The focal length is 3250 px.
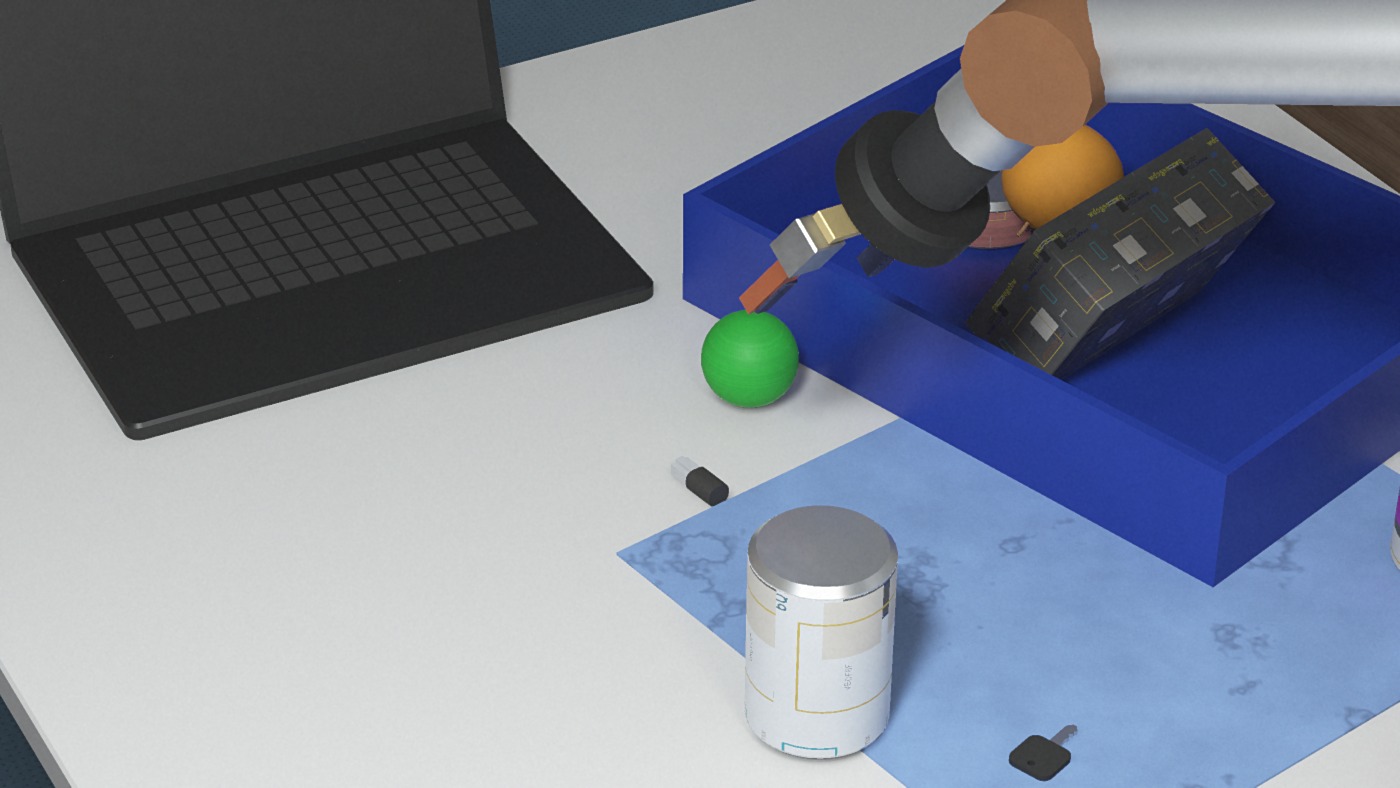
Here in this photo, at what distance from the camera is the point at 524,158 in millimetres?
2094

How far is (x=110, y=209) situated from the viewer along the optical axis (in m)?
2.032

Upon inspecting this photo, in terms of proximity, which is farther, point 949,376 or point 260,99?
point 260,99

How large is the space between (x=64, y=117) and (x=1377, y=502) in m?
0.824

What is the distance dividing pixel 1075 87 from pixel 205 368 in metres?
0.619

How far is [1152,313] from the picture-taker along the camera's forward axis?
193.2 cm

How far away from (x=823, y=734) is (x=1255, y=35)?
0.414 metres

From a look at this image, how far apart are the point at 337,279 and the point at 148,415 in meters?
0.172

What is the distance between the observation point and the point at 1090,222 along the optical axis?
6.066 feet

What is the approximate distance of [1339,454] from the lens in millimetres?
1799

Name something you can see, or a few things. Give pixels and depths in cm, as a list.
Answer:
- key (1043,754): 163.5 cm
- laptop (279,197): 205.3 cm

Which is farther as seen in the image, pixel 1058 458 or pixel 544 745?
pixel 1058 458

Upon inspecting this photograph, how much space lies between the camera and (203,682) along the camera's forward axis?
66.32 inches

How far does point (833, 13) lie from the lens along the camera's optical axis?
2281mm

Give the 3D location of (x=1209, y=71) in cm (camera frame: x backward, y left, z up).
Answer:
(-147.3, -23.1, 14.6)

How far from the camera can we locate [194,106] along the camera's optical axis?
2038mm

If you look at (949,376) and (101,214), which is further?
(101,214)

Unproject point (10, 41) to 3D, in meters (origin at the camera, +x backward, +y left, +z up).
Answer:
(-1.974, 0.418, 0.214)
